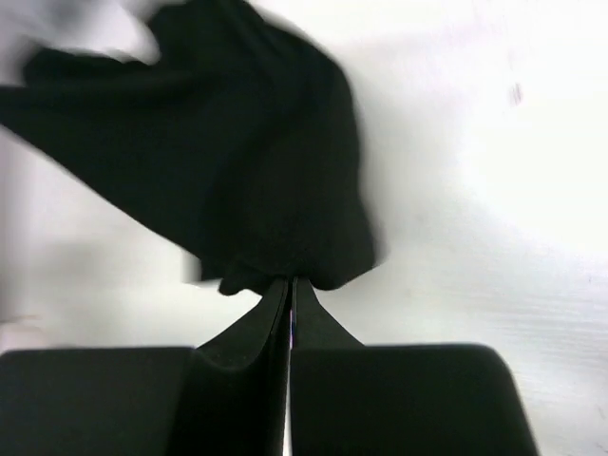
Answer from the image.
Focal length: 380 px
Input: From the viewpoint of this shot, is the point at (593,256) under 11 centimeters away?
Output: No
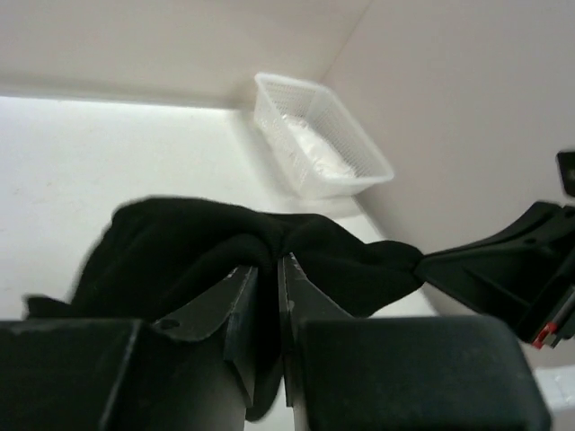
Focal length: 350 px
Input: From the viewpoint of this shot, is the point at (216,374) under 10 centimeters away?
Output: Yes
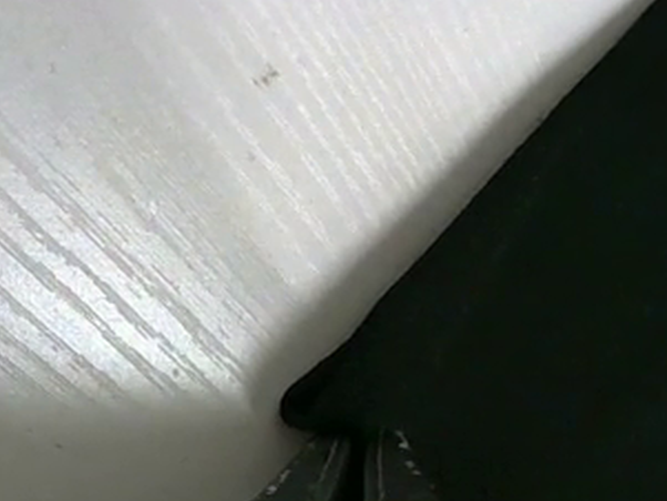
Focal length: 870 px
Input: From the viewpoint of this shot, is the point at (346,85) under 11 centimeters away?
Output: No
